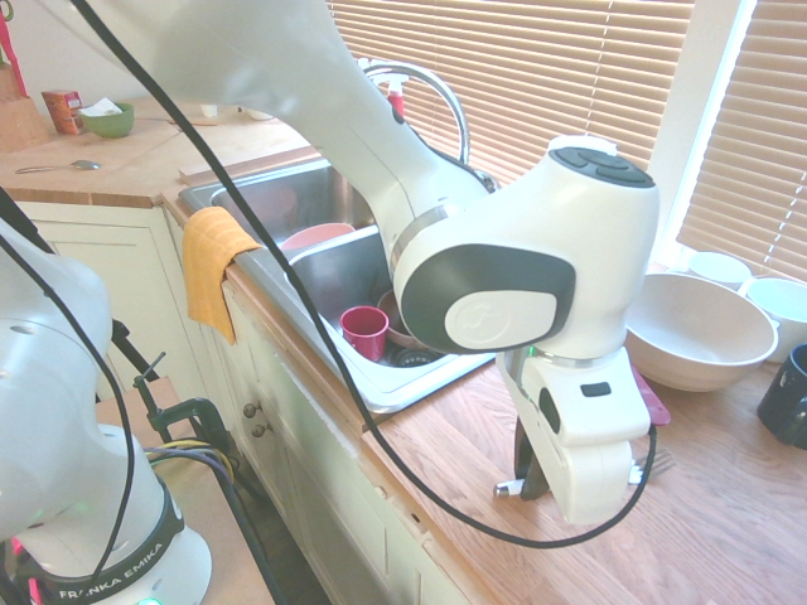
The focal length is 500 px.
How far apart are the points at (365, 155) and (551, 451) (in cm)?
26.8
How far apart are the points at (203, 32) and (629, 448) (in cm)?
35.1
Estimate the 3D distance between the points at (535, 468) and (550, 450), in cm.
6.7
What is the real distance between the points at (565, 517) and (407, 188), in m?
0.273
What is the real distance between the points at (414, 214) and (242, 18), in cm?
16.2
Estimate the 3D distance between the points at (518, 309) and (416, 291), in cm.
6.2
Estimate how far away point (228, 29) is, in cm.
20.7
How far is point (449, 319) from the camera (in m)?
0.302
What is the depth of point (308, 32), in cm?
24.8
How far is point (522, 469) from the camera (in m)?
0.504
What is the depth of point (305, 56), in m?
0.267
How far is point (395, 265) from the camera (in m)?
0.330
